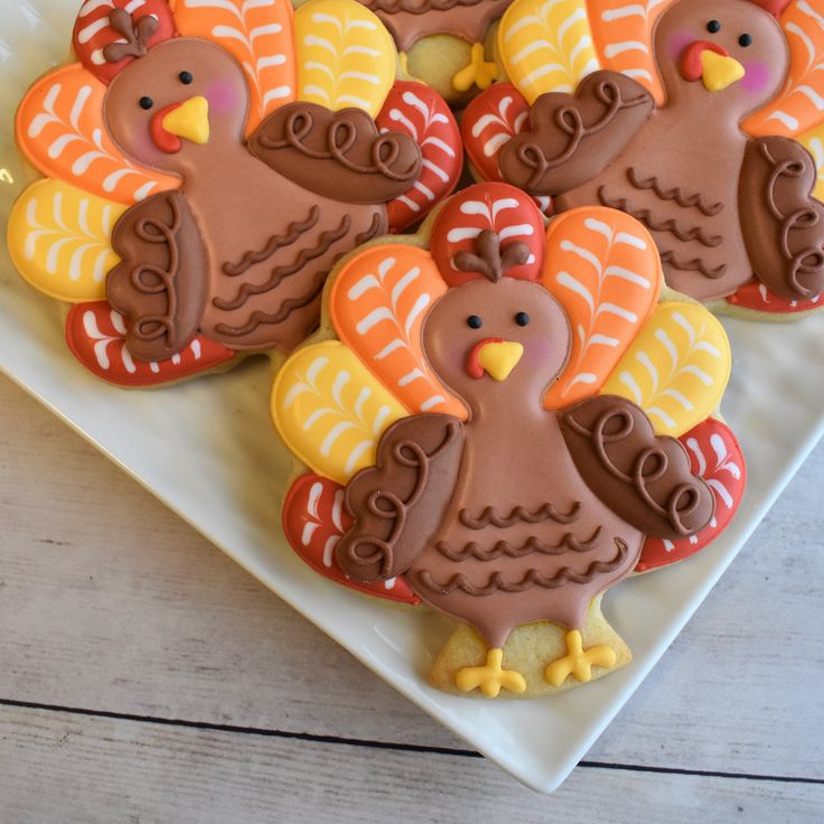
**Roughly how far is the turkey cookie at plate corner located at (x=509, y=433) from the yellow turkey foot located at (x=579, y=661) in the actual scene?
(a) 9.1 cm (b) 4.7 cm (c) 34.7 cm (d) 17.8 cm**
b

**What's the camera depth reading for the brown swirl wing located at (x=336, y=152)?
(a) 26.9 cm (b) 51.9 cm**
a

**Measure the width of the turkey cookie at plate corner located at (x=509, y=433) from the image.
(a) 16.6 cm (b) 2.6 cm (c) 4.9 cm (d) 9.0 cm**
d

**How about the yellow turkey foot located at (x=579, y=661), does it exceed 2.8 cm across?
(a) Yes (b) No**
b

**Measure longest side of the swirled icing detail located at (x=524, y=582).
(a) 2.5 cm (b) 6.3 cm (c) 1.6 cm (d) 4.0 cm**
d

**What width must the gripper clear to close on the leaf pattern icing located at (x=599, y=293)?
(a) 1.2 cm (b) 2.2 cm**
b

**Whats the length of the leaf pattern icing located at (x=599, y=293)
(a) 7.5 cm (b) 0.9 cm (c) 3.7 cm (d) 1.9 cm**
c

